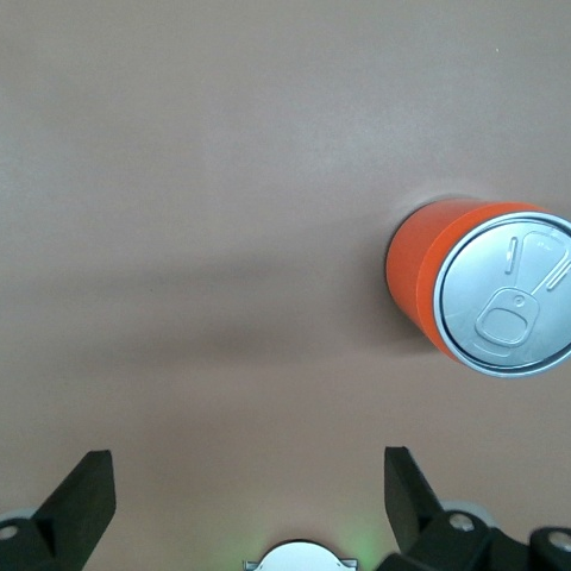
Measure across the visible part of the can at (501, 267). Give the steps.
True size ~ 16.5 cm
Endpoints: (455, 359), (533, 205)
Apparent size = sqrt((533 - 455)**2 + (359 - 205)**2) = 173 px
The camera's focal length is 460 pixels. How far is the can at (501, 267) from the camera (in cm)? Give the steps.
Depth = focal length * true size / apparent size = 460 * 16.5 / 173 = 43.9 cm
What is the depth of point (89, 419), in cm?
71.4
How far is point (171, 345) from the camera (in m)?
0.682
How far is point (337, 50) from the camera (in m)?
0.589
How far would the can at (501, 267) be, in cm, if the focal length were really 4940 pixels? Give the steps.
Depth = focal length * true size / apparent size = 4940 * 16.5 / 173 = 471.2 cm
